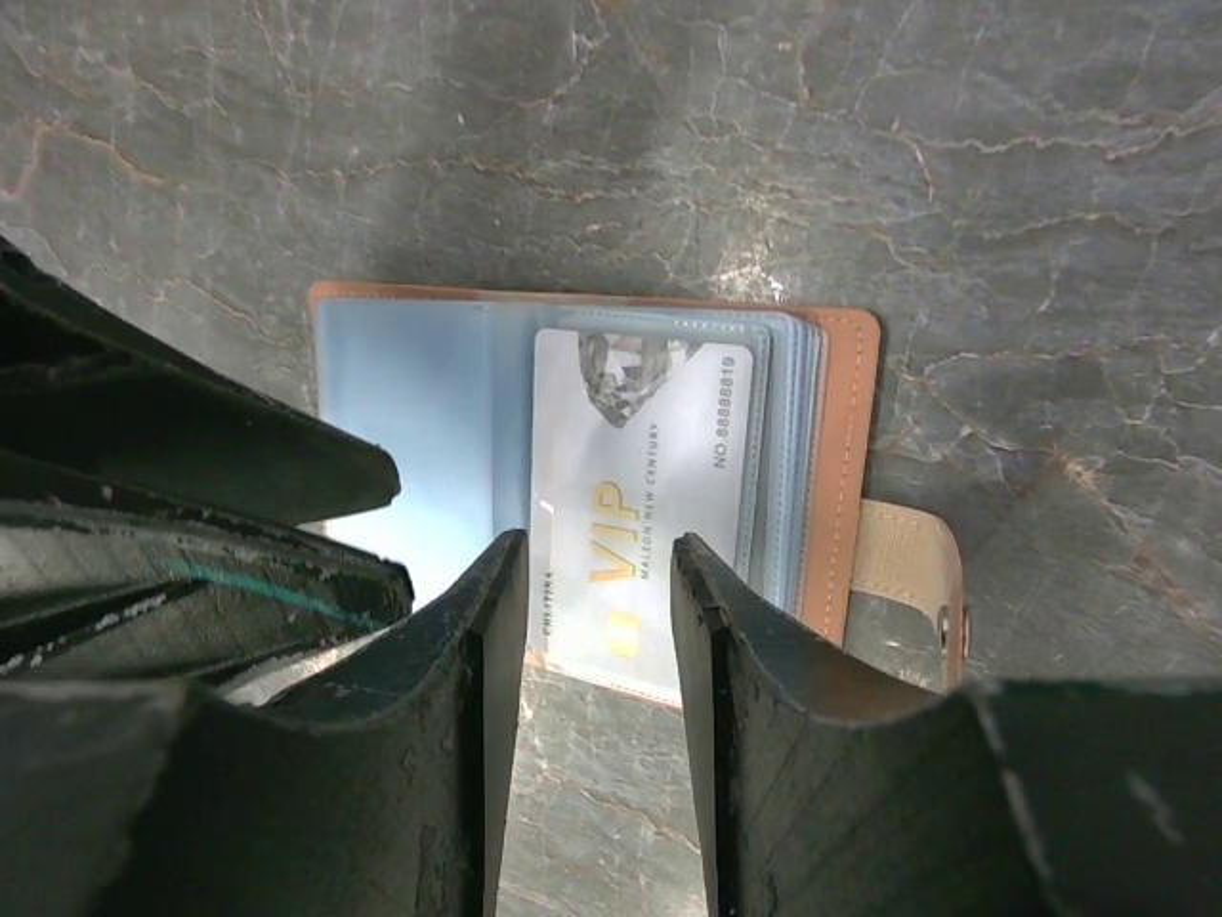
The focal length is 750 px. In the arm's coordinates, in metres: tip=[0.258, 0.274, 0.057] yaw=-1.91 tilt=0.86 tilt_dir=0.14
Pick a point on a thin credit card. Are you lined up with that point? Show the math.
Thin credit card: at (638, 457)
Where the gripper would land if it went straight down: (661, 517)
Error right in the picture ~ -0.006 m
Error up in the picture ~ 0.014 m
Picture right, in the arm's axes = (cos(yaw), sin(yaw)) = (cos(-1.91), sin(-1.91)) = (-0.333, -0.943)
Picture up, in the arm's axes = (-sin(yaw), cos(yaw)) = (0.943, -0.333)
Move = error right * picture right + error up * picture up = -0.006 * (-0.333, -0.943) + 0.014 * (0.943, -0.333) = (0.015, 0.001) m
New position = tip + move = (0.258, 0.274) + (0.015, 0.001) = (0.273, 0.275) m
Distance to move = sqrt(0.015**2 + 0.001**2) = 0.015 m
Lined up (within 0.02 m)? 0.015 < 0.02, so yes
